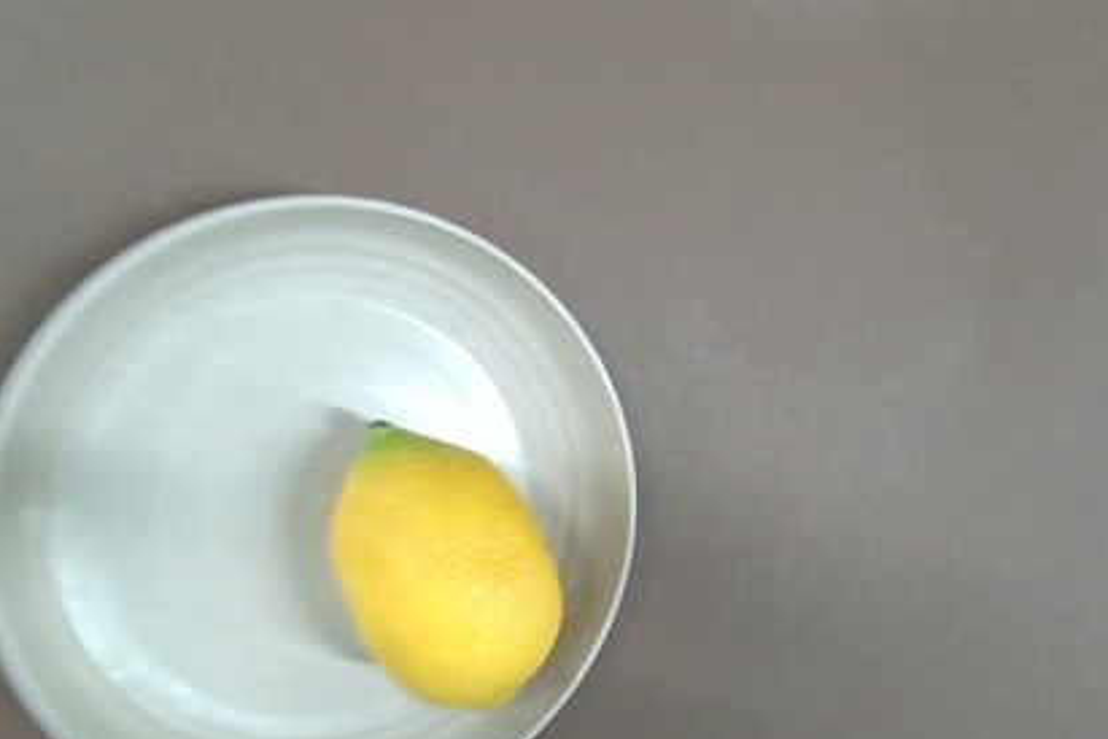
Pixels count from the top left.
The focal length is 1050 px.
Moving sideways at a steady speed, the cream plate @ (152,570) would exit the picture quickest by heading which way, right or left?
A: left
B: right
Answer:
A
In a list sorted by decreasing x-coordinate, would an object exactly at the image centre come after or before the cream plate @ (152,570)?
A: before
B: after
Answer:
A
